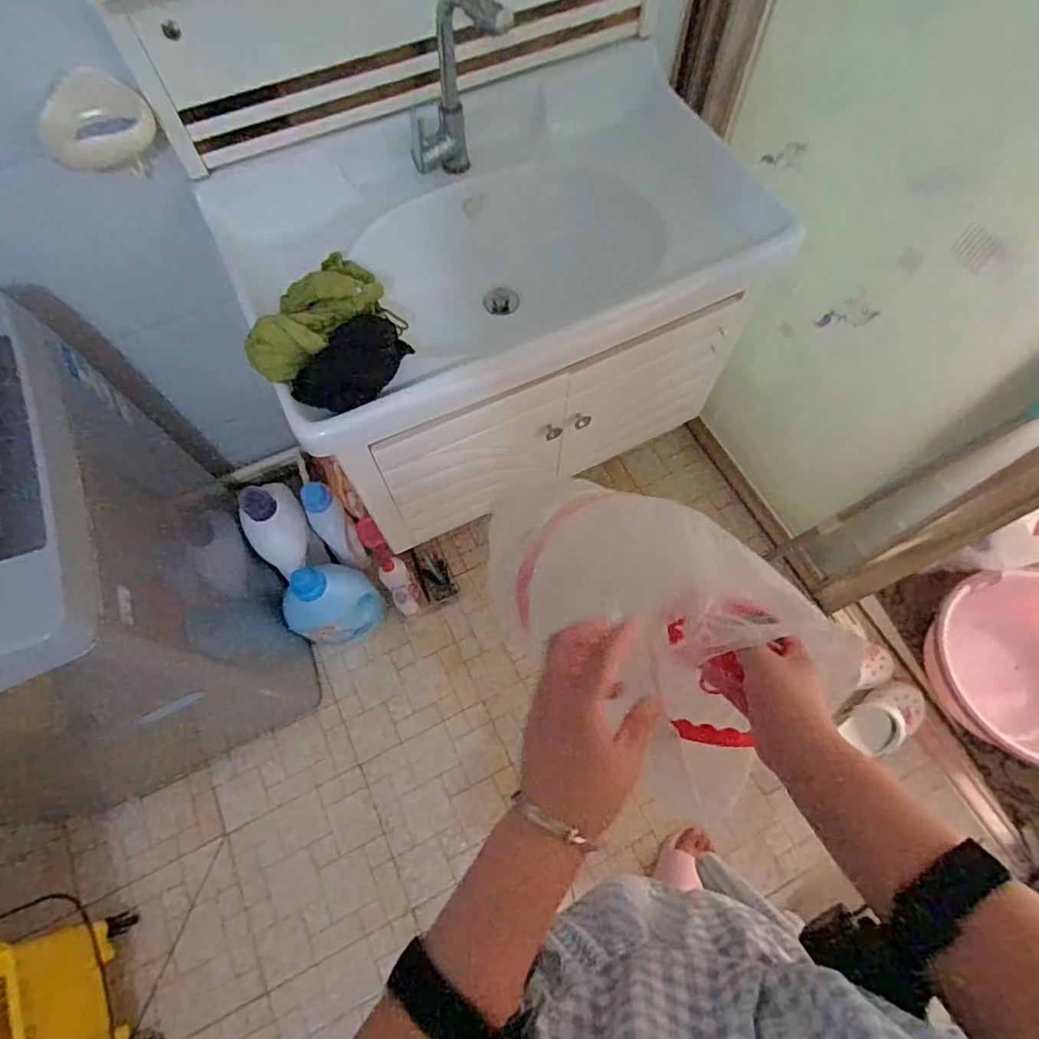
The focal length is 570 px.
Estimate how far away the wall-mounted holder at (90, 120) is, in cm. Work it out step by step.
Edge pixels: (36, 123), (157, 123)
Actual span ≈ 14.9 cm
Span in the image = 157 - 36 = 121 px
Distance from the camera = focal length * actual span / span in the image = 570 * 14.9 / 121 = 70.2 cm
